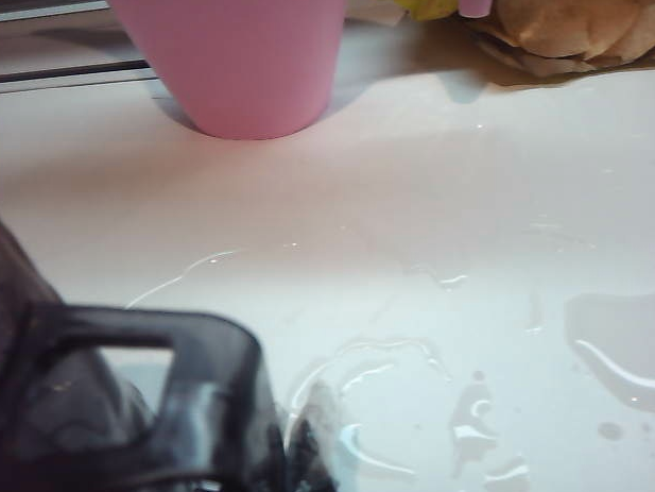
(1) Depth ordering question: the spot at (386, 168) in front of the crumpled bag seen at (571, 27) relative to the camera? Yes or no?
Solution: Yes
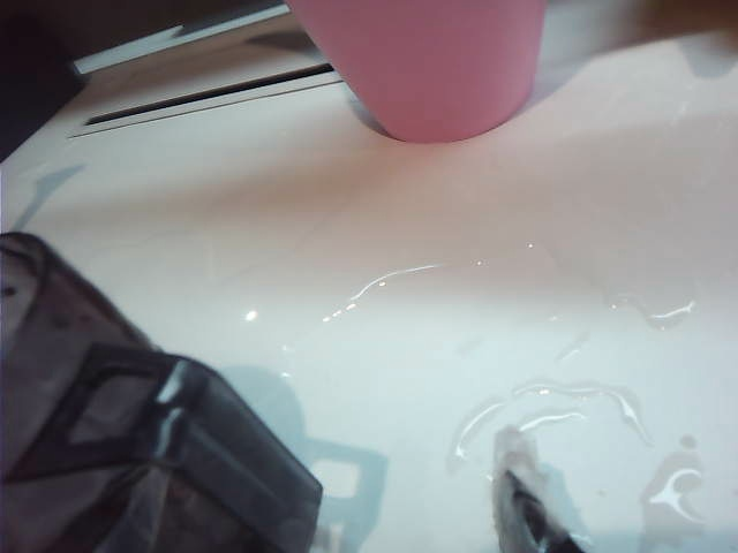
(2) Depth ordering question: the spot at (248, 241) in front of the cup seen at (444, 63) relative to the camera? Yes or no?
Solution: No
